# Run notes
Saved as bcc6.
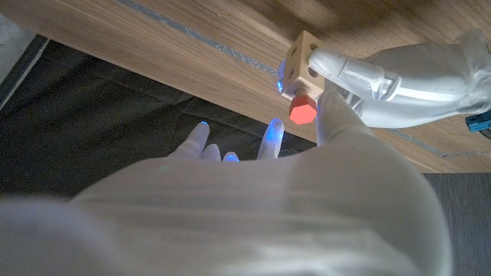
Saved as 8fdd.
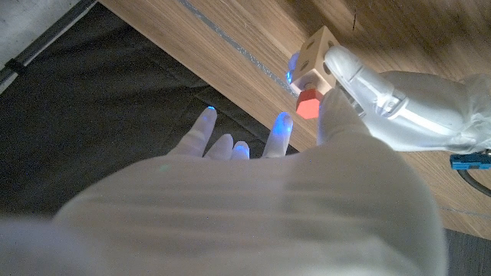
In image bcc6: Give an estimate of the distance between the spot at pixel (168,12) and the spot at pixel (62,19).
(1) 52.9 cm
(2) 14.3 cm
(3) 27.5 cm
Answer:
3
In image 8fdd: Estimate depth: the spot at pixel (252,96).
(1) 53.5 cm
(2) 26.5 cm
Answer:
1
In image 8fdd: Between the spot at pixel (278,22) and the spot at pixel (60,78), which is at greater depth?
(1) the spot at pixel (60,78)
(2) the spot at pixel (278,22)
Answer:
1
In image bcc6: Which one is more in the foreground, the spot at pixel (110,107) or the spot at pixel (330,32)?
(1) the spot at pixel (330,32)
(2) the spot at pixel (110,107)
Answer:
1
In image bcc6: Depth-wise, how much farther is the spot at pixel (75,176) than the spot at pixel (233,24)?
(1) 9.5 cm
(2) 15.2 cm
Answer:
2
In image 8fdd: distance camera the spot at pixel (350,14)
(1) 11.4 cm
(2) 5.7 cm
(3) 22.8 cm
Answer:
3
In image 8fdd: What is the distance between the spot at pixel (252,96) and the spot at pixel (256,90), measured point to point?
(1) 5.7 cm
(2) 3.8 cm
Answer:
2
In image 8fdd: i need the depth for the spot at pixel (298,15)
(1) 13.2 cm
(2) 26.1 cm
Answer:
2
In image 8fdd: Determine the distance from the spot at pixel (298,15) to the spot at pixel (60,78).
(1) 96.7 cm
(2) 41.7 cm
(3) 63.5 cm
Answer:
3
